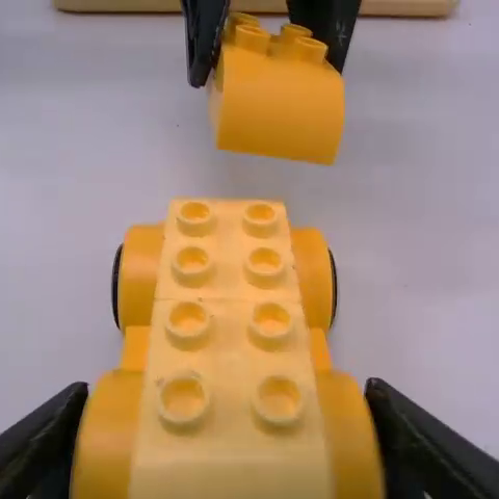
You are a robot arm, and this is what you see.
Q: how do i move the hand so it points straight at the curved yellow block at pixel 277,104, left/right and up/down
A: Right by 12 millimeters and up by 62 millimeters.
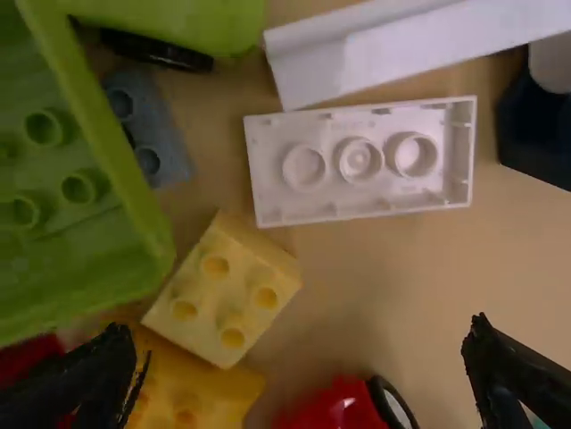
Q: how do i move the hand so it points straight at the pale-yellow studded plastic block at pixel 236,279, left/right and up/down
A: Left by 17 millimeters and up by 11 millimeters.
